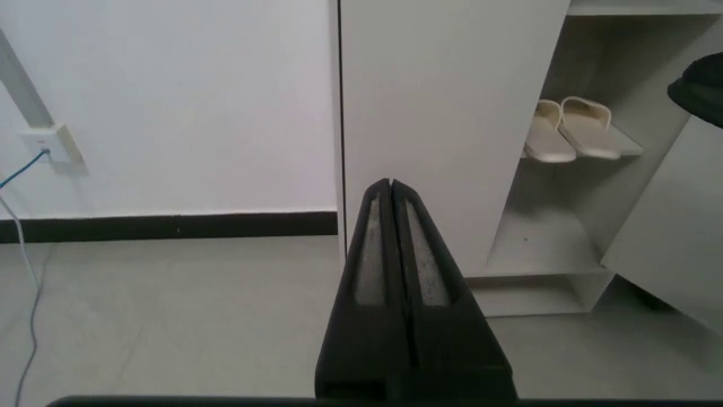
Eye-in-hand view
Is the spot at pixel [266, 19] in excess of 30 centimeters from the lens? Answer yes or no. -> Yes.
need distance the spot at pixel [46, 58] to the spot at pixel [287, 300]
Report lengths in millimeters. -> 593 millimeters.
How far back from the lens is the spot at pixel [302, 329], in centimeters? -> 70.4 centimeters.
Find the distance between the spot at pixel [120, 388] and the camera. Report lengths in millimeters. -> 609 millimeters.
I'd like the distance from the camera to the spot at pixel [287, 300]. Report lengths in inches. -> 29.7 inches.
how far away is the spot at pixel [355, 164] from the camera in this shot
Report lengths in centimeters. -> 46.0 centimeters.
